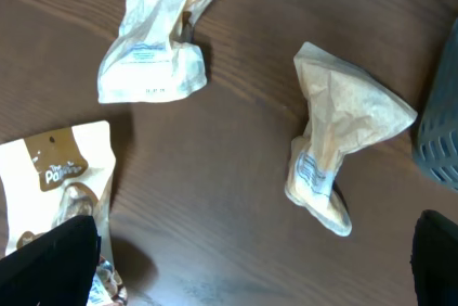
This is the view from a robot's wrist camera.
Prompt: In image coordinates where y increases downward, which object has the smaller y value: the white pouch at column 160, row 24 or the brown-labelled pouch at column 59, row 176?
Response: the white pouch

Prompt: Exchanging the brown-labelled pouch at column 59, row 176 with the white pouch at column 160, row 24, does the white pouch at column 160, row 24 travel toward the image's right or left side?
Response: left

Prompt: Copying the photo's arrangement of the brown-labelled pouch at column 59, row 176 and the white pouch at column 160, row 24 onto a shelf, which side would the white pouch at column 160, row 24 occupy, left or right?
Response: right

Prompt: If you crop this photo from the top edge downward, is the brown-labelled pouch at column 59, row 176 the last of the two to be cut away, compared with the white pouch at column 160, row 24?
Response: yes

